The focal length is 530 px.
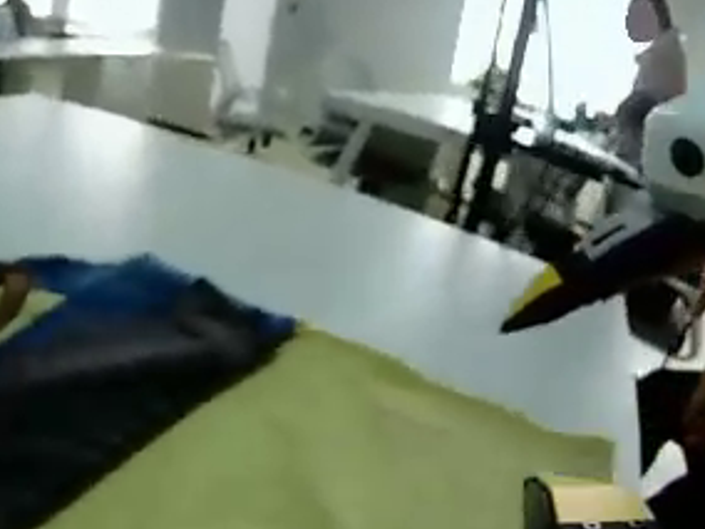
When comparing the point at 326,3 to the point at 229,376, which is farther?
the point at 326,3

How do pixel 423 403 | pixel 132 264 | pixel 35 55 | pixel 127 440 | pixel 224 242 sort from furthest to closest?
pixel 35 55 > pixel 224 242 > pixel 132 264 > pixel 423 403 > pixel 127 440

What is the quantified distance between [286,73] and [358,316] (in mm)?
5049

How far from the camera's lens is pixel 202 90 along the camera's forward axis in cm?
319.4

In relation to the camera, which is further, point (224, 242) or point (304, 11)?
point (304, 11)

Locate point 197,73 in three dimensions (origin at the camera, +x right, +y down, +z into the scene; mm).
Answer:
(-960, -1244, 3138)

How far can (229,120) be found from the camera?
335.1cm

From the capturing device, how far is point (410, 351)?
1.241ft

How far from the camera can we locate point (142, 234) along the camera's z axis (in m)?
0.45

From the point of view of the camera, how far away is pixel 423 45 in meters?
4.58

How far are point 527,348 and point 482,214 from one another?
55.3 centimetres

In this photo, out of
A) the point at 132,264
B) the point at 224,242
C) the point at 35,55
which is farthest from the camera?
the point at 35,55

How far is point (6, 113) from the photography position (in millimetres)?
779

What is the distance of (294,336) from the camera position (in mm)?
354

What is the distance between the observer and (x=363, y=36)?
185.91 inches

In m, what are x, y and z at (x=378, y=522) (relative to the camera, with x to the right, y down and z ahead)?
(0.017, 0.119, 0.226)

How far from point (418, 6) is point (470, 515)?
16.347ft

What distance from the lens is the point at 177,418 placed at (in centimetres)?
25.3

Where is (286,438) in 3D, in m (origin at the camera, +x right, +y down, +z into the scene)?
(-0.032, 0.090, 0.263)

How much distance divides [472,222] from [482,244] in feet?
1.01

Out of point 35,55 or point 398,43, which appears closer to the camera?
point 35,55

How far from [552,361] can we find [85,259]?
1.280 ft

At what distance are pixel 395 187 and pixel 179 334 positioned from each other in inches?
94.69
